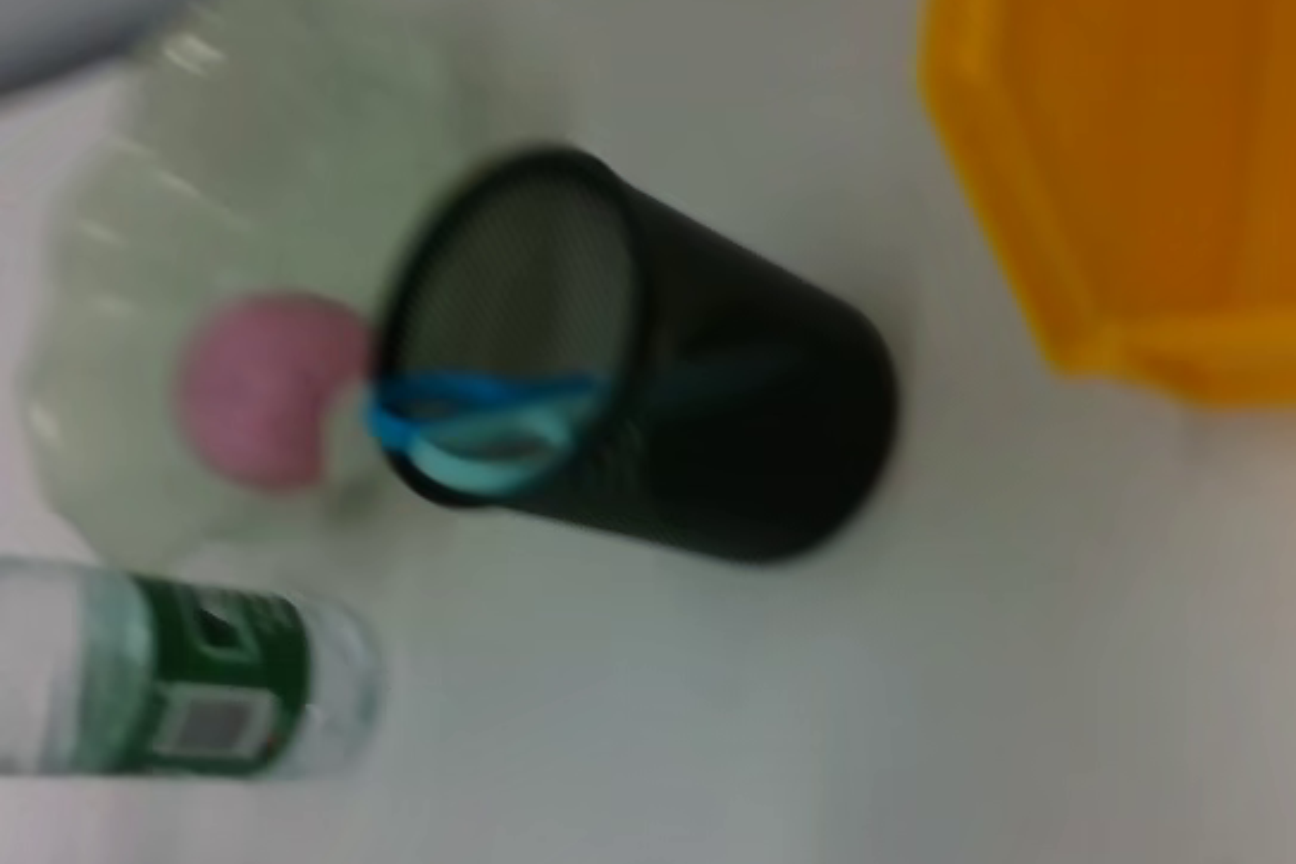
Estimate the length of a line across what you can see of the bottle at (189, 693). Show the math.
Physical span ≈ 5.3 cm
Opposite edges: (188, 773), (192, 585)
Span in pixels = √((192 - 188)² + (773 - 585)²) = 188 px
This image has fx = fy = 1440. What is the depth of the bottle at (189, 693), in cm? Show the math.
Depth = focal length · physical span / span in pixels = 1440 · 5.3 / 188 = 40.6 cm
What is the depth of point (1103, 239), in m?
0.27
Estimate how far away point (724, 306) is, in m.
0.31
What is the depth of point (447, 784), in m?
0.43
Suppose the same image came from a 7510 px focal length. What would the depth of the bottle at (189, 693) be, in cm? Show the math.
Depth = focal length · physical span / span in pixels = 7510 · 5.3 / 188 = 211.7 cm
